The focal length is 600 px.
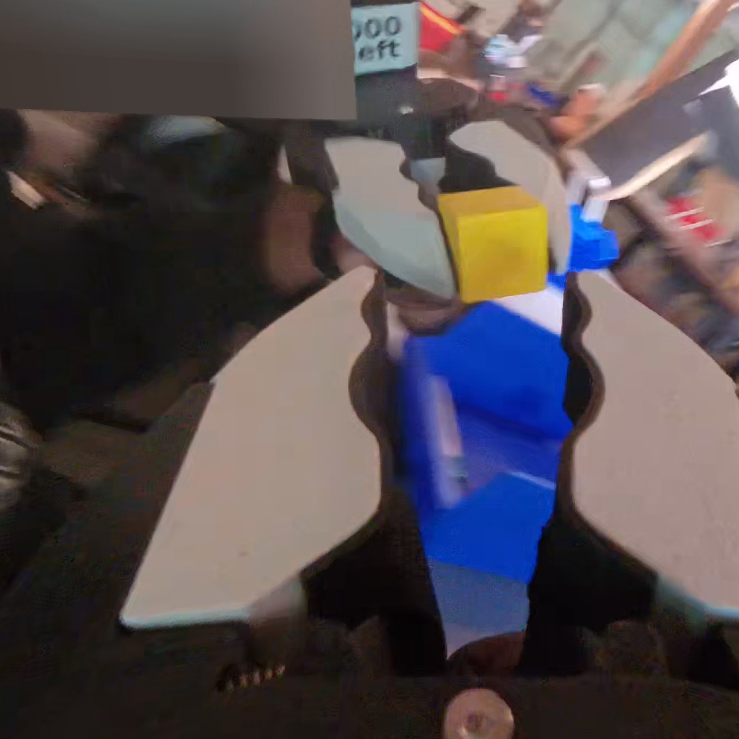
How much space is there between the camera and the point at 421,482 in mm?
409

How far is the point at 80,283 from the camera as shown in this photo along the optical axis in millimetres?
333

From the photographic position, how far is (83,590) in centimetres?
7.3

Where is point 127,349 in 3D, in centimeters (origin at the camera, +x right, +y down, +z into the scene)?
(-12.1, -1.3, 34.6)

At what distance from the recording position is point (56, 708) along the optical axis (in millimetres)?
64

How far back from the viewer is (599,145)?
1.312 metres

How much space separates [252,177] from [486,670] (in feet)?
0.950

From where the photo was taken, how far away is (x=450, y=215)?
160 mm

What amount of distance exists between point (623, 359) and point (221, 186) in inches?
10.17

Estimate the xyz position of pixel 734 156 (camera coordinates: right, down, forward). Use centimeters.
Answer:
(56.3, -32.6, 80.8)

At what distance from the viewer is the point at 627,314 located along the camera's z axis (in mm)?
103

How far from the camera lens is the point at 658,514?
0.069m

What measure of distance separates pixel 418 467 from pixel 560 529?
347 millimetres

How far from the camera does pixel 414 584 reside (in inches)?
14.47

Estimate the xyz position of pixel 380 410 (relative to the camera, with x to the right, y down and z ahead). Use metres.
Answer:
(0.015, 0.029, 0.473)
